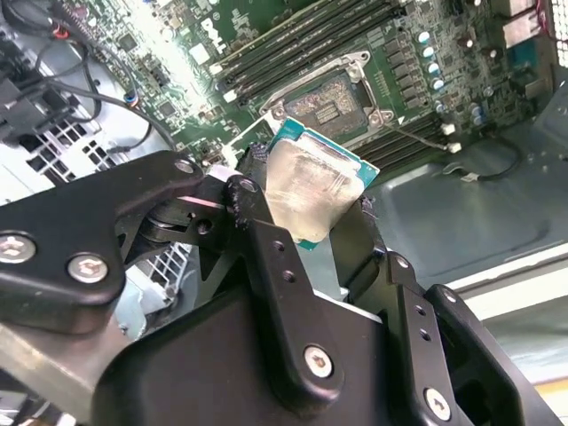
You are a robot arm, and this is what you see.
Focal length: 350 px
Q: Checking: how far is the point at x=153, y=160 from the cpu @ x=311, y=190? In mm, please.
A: 68 mm.
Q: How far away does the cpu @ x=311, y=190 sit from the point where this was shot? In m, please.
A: 0.147 m.
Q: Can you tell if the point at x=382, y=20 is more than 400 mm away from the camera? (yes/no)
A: No.
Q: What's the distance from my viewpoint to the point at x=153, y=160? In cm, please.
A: 9.9 cm.
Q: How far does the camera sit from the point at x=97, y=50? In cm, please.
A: 28.4 cm.
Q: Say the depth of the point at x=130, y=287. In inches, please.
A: 12.8 in.
